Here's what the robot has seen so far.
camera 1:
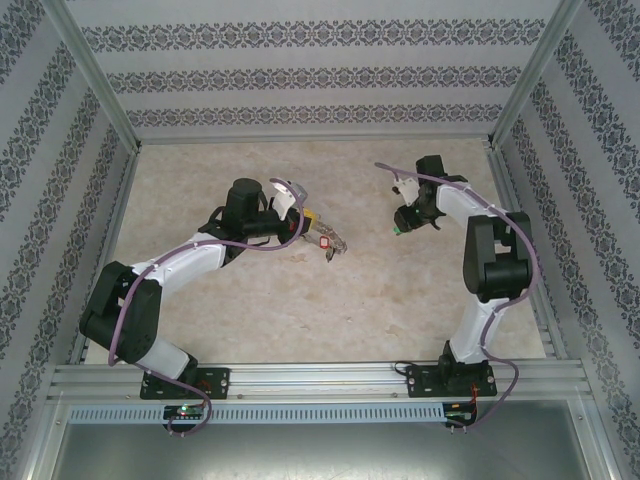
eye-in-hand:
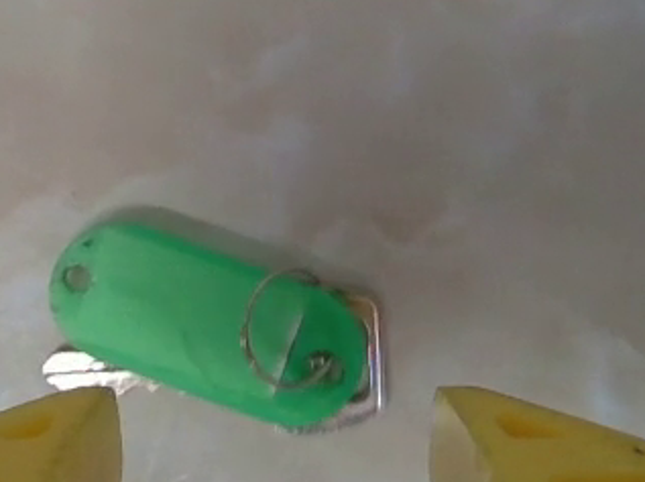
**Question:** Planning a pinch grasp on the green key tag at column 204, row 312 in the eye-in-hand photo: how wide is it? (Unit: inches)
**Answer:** 1.0 inches

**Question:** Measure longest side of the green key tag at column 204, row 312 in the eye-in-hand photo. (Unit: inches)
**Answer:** 2.1 inches

